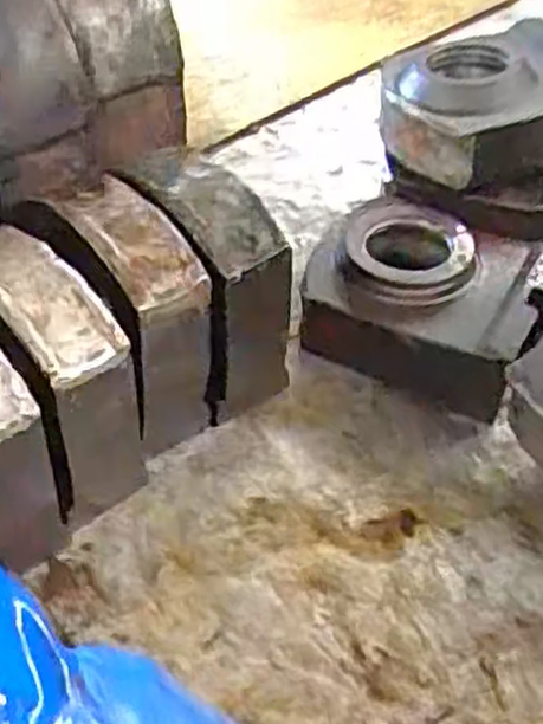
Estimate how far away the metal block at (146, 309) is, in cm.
68.1
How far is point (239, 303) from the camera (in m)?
0.67
